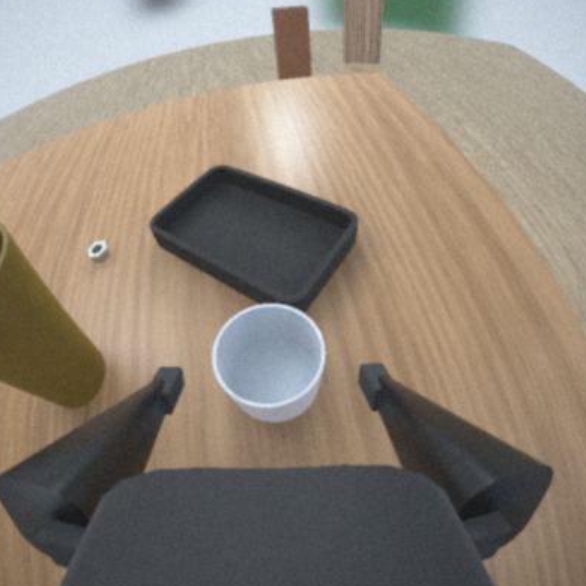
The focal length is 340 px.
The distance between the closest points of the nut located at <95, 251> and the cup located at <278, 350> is 5.6 in.
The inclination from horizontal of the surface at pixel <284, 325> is 88 degrees.
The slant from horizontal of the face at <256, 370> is 0 degrees.
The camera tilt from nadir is 34 degrees.
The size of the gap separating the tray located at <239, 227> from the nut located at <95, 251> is 1.6 in.
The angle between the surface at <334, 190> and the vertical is 90 degrees.
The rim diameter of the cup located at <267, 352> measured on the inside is 2.0 in.
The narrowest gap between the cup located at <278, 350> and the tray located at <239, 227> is 0.6 in.
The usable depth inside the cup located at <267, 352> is 1.3 in.
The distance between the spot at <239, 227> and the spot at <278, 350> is 4.1 in.
